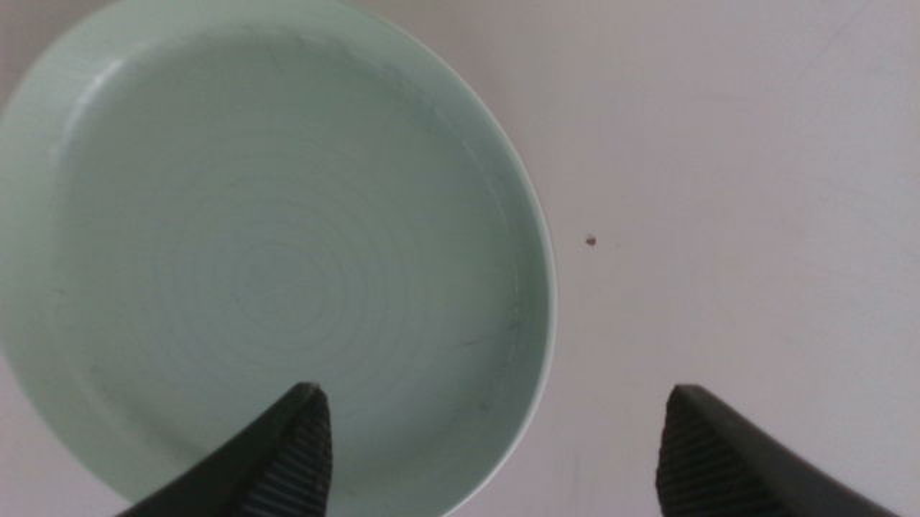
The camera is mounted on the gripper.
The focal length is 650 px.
- How far left or right should I steer the arm to line up with the bowl located at [273, 259] in inches? A rough figure will do.
- 3 in to the left
- The bowl located at [273, 259] — how far ahead of the fingertips along the approach axis in inches? A rough figure will do.
- 4 in
